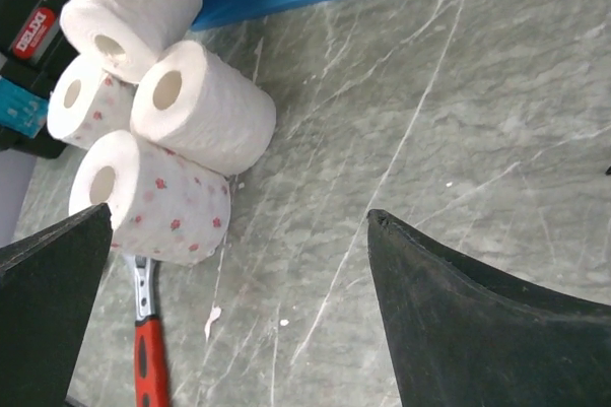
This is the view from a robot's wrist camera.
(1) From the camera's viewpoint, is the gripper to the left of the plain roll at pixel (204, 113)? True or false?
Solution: false
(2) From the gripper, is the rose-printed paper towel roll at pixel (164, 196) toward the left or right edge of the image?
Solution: left
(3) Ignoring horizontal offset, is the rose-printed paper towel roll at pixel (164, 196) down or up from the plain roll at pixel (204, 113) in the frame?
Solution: down
